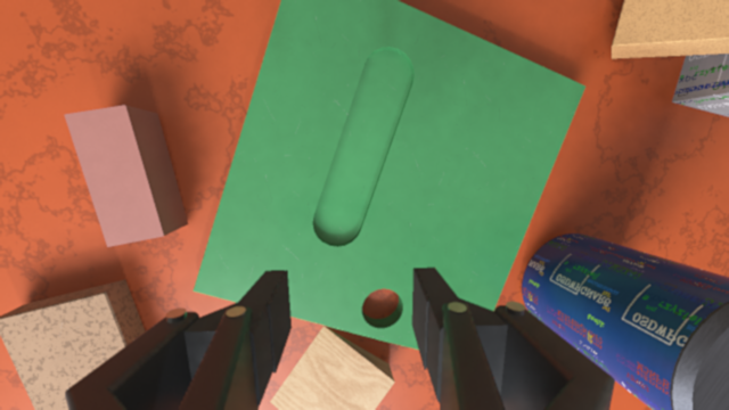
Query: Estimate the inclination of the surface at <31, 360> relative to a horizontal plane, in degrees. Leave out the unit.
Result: 0
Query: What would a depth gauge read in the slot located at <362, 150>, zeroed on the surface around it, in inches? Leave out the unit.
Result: 0.2
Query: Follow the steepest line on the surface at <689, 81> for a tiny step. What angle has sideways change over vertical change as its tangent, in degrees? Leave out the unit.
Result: 0
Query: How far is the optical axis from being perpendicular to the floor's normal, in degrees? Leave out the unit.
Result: 79
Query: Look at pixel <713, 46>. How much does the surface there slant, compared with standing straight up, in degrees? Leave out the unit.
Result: 0
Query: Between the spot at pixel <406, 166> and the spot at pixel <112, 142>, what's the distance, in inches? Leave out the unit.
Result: 6.2
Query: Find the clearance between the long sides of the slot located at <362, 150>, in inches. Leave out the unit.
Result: 1.2
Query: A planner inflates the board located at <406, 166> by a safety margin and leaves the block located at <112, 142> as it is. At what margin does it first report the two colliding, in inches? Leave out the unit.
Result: 0.7
